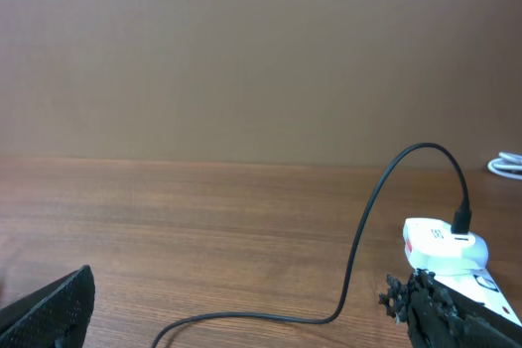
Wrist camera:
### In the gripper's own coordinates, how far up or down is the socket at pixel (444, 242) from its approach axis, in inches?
4.7 down

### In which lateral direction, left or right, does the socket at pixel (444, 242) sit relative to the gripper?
right

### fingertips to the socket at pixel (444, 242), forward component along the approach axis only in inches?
7.0

